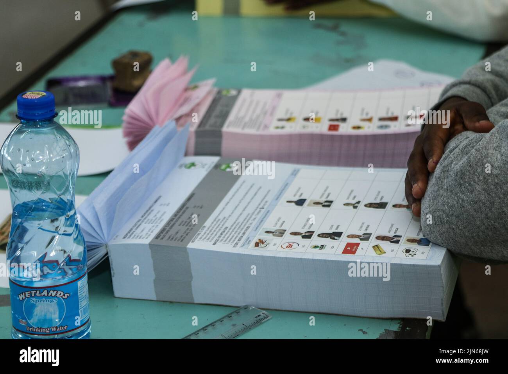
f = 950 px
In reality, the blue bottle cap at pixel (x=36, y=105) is 3 cm wide.
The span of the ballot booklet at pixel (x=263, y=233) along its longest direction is 34 cm.
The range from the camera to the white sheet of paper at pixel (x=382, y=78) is 130 cm.
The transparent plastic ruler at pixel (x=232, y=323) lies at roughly 81 cm from the camera.
